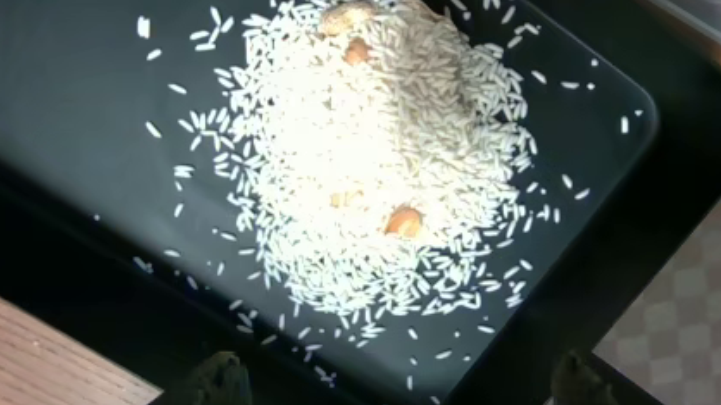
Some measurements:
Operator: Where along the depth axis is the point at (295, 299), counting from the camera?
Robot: It's about 22.5 cm away.
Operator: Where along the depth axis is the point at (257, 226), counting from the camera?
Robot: It's about 21.7 cm away.
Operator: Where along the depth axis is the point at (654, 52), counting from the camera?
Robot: It's about 17.9 cm away.
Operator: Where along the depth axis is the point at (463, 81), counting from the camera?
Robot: It's about 19.4 cm away.
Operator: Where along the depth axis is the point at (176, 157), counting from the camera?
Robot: It's about 21.2 cm away.
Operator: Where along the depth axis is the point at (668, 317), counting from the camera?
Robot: It's about 21.8 cm away.
